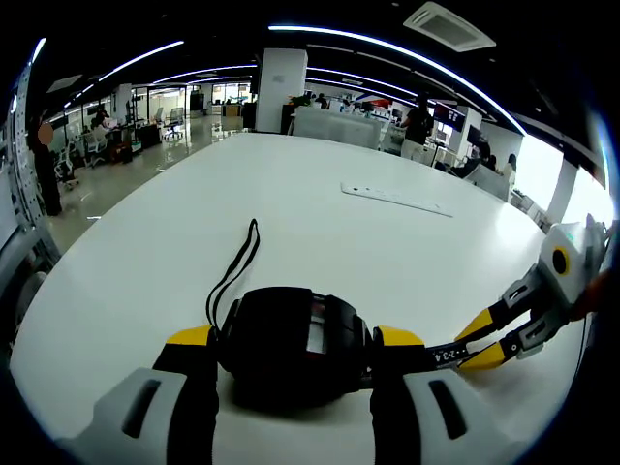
**Question:** Looking at this photo, would you say the black tape measure case at x=293, y=334 is nearer to the camera than the white power strip at x=392, y=197?
**Answer:** yes

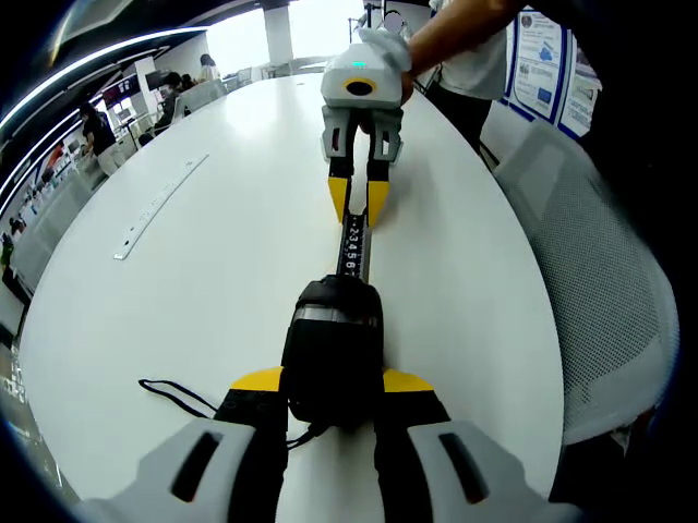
**Question:** Looking at this photo, would you say the tape measure at x=333, y=347 is nearer to the camera than pixel x=254, y=80?
**Answer:** yes

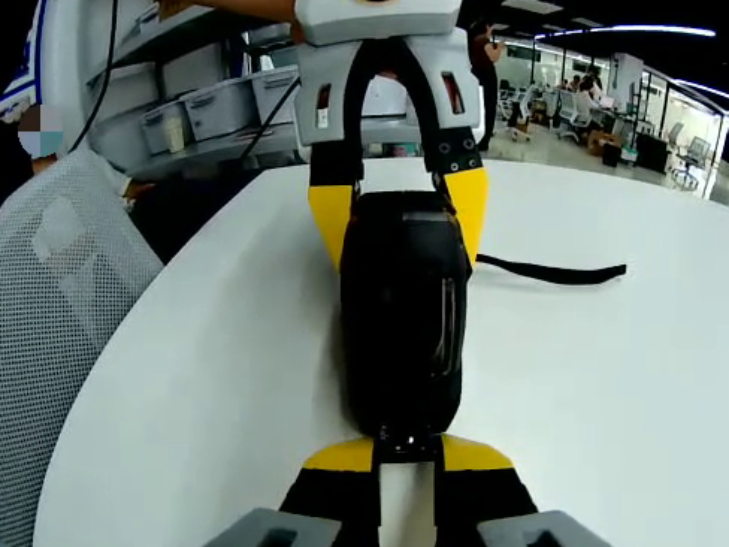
**Question:** Looking at this photo, would you say the case at x=402, y=316 is nearer to the camera than pixel x=429, y=62?
**Answer:** yes

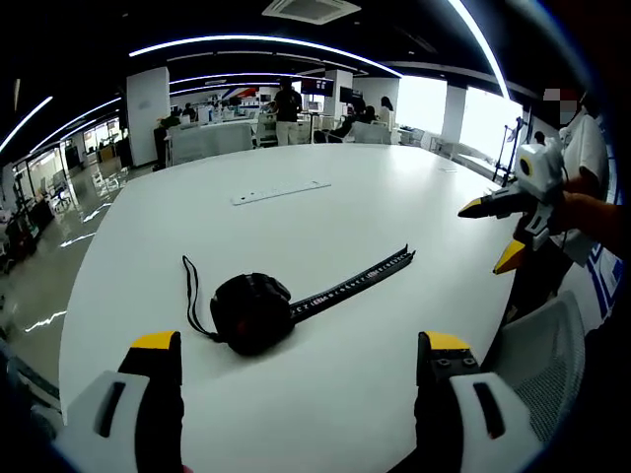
**Question:** Looking at this photo, would you say the tape measure at x=251, y=310 is nearer to the camera than pixel x=277, y=230?
**Answer:** yes

